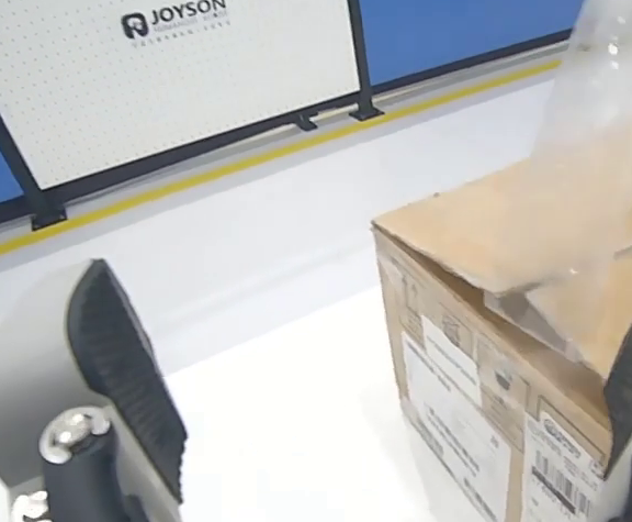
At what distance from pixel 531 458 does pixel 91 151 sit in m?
2.357

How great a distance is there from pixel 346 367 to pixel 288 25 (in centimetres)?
226.6

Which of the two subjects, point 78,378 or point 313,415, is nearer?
point 78,378

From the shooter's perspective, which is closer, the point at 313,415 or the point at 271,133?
the point at 313,415

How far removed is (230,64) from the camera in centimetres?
235.2

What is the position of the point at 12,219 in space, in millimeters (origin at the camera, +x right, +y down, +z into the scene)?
(-1246, -171, 2266)

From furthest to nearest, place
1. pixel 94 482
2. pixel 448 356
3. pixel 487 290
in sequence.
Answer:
pixel 448 356, pixel 487 290, pixel 94 482

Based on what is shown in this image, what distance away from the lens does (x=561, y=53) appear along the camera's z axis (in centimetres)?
290.1

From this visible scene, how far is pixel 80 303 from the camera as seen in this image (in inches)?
3.58

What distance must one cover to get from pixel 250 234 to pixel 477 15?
5.838ft

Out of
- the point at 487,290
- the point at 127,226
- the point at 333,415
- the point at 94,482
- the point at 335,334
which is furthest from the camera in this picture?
the point at 127,226

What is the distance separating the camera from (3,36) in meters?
1.958

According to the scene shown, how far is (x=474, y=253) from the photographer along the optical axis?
0.239 metres

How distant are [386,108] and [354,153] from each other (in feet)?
1.620

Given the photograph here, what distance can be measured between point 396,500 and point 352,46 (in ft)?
8.290

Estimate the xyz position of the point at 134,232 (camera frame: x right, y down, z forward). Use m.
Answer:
(-0.700, -0.110, 2.112)

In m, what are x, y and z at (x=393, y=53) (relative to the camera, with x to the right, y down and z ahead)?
(0.388, -1.039, 2.628)

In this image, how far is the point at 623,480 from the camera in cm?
7.4

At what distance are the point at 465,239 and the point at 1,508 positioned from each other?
1.238 ft

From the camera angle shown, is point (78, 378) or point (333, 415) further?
point (333, 415)

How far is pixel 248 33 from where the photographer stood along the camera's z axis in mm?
2325

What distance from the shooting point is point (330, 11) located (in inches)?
95.81

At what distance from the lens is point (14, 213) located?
7.388 ft
